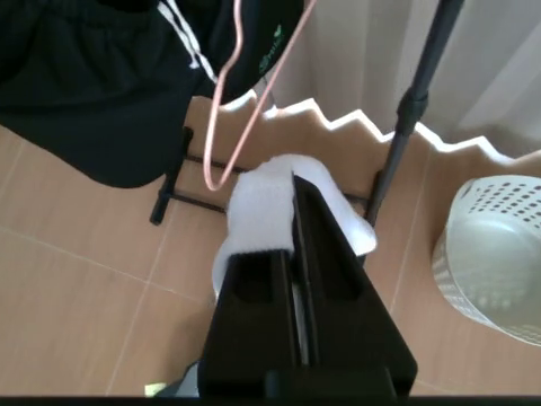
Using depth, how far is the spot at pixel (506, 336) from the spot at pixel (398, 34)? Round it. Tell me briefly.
Just about 0.9 meters.

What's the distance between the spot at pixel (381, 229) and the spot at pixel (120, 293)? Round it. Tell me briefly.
That's roughly 1.0 meters.

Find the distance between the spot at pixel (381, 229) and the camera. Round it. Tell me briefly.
1.3 meters from the camera.

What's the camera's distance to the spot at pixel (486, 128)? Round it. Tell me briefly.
Around 1.1 meters.

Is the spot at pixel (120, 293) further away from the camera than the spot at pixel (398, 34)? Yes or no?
Yes

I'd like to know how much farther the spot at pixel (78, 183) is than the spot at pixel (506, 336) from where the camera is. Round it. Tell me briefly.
0.4 meters more distance.

